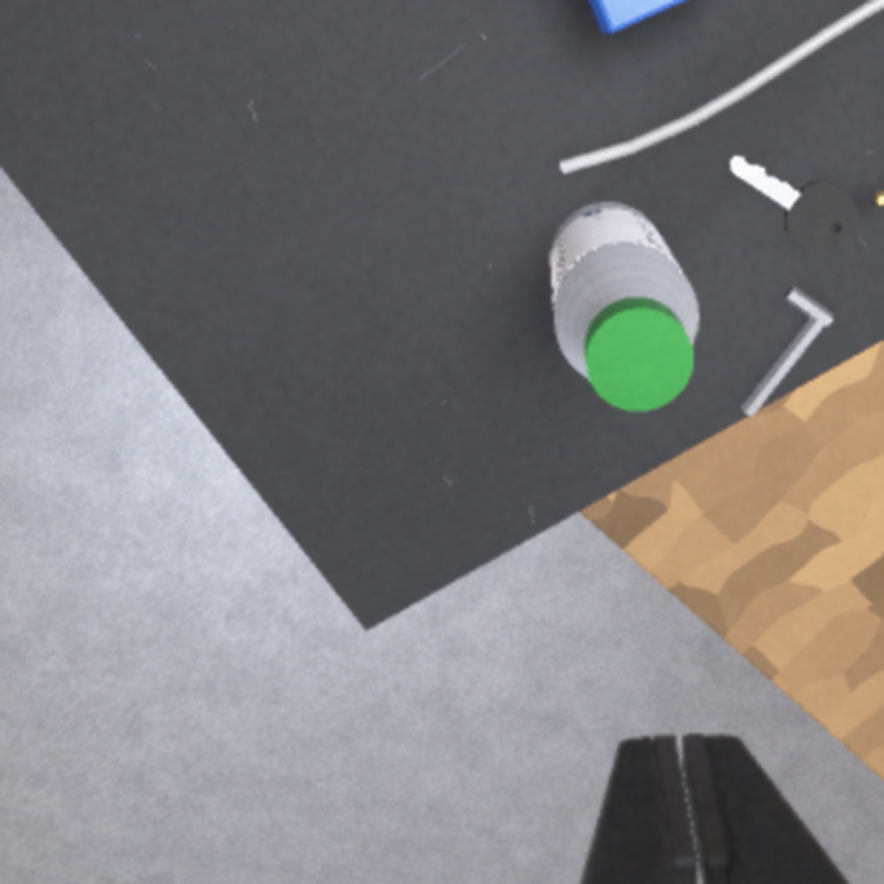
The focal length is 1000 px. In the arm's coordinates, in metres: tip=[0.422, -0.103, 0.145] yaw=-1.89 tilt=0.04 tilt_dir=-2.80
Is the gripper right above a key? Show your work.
Key: at (805, 208)
Going straight down, the gripper lands at: (588, 302)
Offset right in the picture ≈ 0.092 m
Offset up in the picture ≈ 0.008 m
Picture right, in the arm's axes = (cos(yaw), sin(yaw)) = (cos(-1.89), sin(-1.89)) = (-0.314, -0.949)
Picture up, in the arm's axes = (-sin(yaw), cos(yaw)) = (0.949, -0.314)
Move = offset right × picture right + offset up × picture up = 0.092 × (-0.314, -0.949) + 0.008 × (0.949, -0.314) = (-0.021, -0.090) m
Goal = tip + move = (0.422, -0.103) + (-0.021, -0.090) = (0.401, -0.193) m
Length of the move = √((-0.021)² + (-0.090)²) = 0.092 m
Lined up (within 0.02 m)? 0.092 ≥ 0.02, so no
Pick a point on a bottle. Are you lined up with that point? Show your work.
Bottle: at (623, 305)
Going straight down, the gripper lands at: (588, 302)
Offset right in the picture ≈ 0.009 m
Offset up in the picture ≈ 0.004 m
Picture right, in the arm's axes = (cos(yaw), sin(yaw)) = (cos(-1.89), sin(-1.89)) = (-0.314, -0.949)
Picture up, in the arm's axes = (-sin(yaw), cos(yaw)) = (0.949, -0.314)
Move = offset right × picture right + offset up × picture up = 0.009 × (-0.314, -0.949) + 0.004 × (0.949, -0.314) = (0.001, -0.010) m
Goal = tip + move = (0.422, -0.103) + (0.001, -0.010) = (0.423, -0.113) m
Length of the move = √(0.001² + (-0.010)²) = 0.010 m
Lined up (within 0.02 m)? 0.010 < 0.02, so yes
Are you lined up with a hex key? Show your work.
Hex key: at (794, 348)
Going straight down, the gripper lands at: (588, 302)
Offset right in the picture ≈ 0.089 m
Offset up in the picture ≈ -0.050 m
Picture right, in the arm's axes = (cos(yaw), sin(yaw)) = (cos(-1.89), sin(-1.89)) = (-0.314, -0.949)
Picture up, in the arm's axes = (-sin(yaw), cos(yaw)) = (0.949, -0.314)
Move = offset right × picture right + offset up × picture up = 0.089 × (-0.314, -0.949) + (-0.050) × (0.949, -0.314) = (-0.075, -0.069) m
Goal = tip + move = (0.422, -0.103) + (-0.075, -0.069) = (0.347, -0.172) m
Length of the move = √((-0.075)² + (-0.069)²) = 0.102 m
Lined up (within 0.02 m)? 0.102 ≥ 0.02, so no
